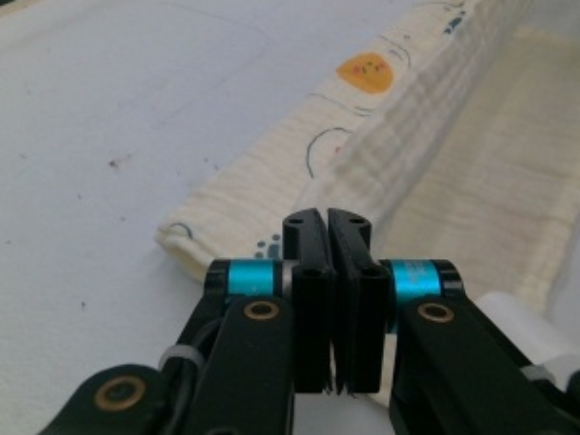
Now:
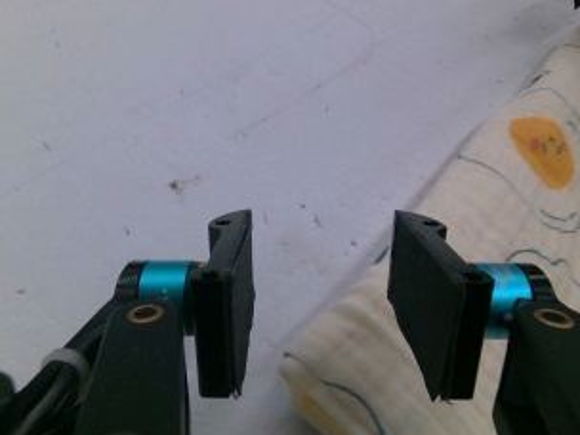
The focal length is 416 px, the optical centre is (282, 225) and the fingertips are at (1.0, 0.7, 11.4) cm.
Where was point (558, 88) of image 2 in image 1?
[383, 33]
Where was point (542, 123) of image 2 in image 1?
[364, 56]
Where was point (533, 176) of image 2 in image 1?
[355, 92]
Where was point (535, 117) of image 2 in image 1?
[359, 55]
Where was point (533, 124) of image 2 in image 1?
[356, 59]
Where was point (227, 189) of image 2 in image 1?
[151, 159]
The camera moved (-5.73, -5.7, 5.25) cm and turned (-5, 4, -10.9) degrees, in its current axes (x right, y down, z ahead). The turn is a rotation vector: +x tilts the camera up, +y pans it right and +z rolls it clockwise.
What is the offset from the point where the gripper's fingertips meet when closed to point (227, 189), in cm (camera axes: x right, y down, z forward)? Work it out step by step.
Same point in image 1: (151, 159)
Lens distortion: small
Without the rotation = (151, 159) rotated by (5, -4, 10.9) degrees = (135, 92)
Disparity in y = 92 - 189 = -97 px
Pixels from centre = 92 - 225 = -133 px
Depth = (focal length * move down - pixels from centre * move ahead) / disparity = (416 * (-5.7) - (-133) * 5.25) / (-97) = (-2371.2 - (-698.25)) / (-97) = -1672.95 / (-97) = 17.2 cm
Right of the camera = (x - centre x) * depth / focal length = (227 - 282) * 17.2 / 416 = -2.3 cm
Down from the camera = (y - centre y) * depth / focal length = (189 - 225) * 17.2 / 416 = -1.5 cm
Offset = (right, down, depth) - fingertips = (-2.3, -1.5, 17.2) - (1.0, 0.7, 11.4) = (-3.3, -2.2, 5.8) cm
Would closing now pinch that exact spot? no
